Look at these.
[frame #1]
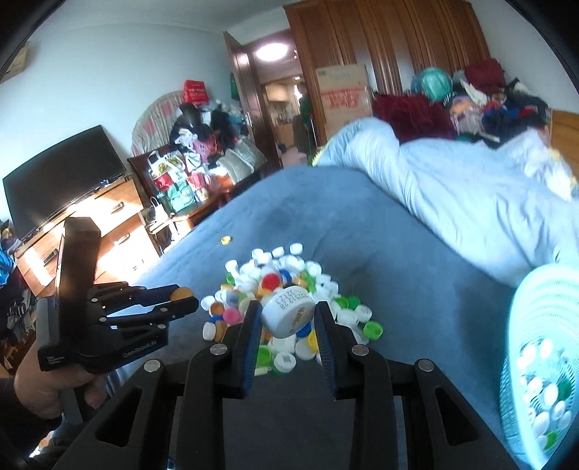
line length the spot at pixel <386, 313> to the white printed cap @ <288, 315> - 0.30 meters.
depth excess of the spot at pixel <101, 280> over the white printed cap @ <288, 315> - 0.78 meters.
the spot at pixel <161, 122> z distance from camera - 1.42 meters.
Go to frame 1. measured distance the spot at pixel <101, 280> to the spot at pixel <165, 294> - 1.09 meters.
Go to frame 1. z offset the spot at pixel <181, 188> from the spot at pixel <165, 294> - 1.23 meters.
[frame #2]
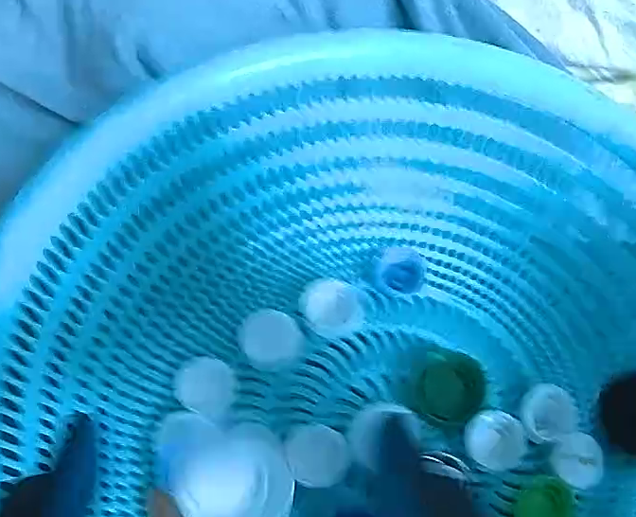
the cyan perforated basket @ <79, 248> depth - 0.24 meters.
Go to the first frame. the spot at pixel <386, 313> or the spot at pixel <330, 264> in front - The spot at pixel <386, 313>.
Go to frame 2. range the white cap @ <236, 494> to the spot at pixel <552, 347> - 0.19 meters.
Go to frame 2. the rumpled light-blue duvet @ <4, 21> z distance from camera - 0.36 meters.
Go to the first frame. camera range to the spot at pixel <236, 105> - 2.04 meters.
